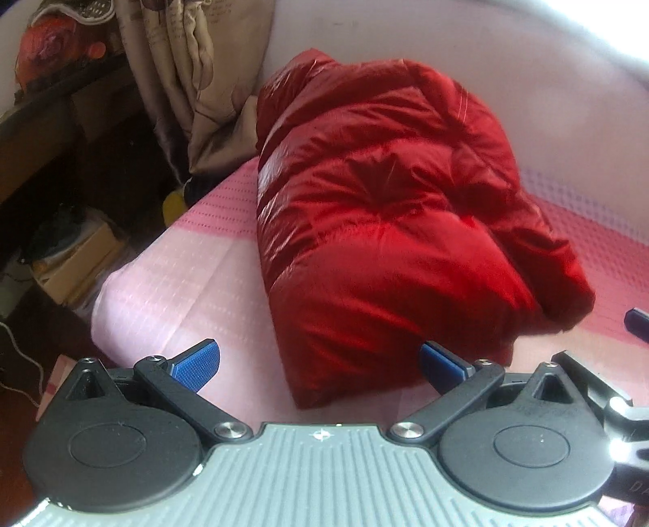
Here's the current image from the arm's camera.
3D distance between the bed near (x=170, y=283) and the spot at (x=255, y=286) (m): 0.105
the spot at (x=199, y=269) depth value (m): 0.338
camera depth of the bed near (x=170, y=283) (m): 0.324
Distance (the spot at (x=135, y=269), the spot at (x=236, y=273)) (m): 0.144
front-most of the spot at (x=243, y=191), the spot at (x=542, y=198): spot at (x=243, y=191)
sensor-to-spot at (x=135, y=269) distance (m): 0.338
